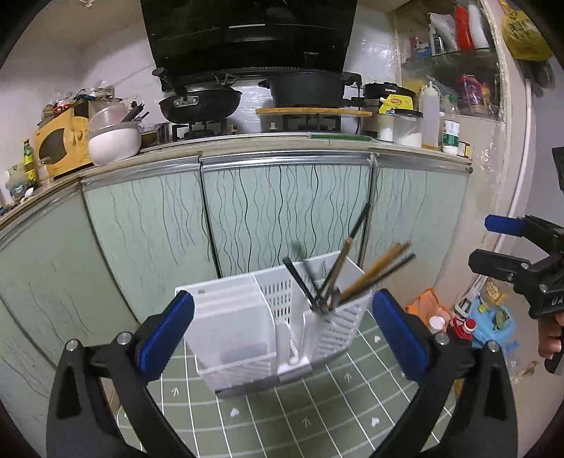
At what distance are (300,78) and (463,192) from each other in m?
0.71

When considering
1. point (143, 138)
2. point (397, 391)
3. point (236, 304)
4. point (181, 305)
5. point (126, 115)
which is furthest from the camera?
point (143, 138)

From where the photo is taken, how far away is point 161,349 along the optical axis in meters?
0.07

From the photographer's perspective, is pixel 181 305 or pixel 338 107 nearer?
pixel 181 305

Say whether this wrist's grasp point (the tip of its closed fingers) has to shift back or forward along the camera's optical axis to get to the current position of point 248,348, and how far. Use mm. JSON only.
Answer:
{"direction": "forward", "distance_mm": 114}

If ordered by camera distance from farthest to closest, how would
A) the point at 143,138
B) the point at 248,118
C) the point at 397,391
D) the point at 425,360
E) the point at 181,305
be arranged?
the point at 248,118 > the point at 143,138 > the point at 397,391 > the point at 181,305 > the point at 425,360

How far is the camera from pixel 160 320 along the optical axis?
77 mm

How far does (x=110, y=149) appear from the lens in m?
0.44

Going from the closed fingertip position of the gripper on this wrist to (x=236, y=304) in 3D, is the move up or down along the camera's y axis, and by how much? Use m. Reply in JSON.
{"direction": "down", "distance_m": 0.043}

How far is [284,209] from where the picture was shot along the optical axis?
0.57 m

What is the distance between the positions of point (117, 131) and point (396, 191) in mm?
818

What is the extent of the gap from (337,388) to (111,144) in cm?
77.7

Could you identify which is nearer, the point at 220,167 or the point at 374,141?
the point at 220,167

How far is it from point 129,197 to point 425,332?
68.2cm

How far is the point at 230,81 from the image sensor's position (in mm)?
613

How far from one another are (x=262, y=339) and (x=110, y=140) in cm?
62.9

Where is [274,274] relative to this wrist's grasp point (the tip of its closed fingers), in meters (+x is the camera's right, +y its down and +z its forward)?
(-0.010, 0.020, 0.155)

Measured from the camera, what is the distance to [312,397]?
0.27 metres

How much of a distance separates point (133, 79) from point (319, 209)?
1.21 meters

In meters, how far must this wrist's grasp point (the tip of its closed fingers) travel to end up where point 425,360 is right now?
0.09

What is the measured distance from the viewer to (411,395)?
0.24 metres

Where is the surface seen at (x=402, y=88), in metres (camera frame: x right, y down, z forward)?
(0.506, -0.607, 0.655)

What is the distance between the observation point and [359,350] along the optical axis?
1.136ft

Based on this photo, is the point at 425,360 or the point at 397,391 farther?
the point at 397,391

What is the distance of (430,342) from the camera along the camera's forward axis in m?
0.06

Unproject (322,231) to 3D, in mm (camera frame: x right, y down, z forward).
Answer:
(116, -6, 609)

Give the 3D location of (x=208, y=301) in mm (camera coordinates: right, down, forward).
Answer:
(-82, 77, 226)
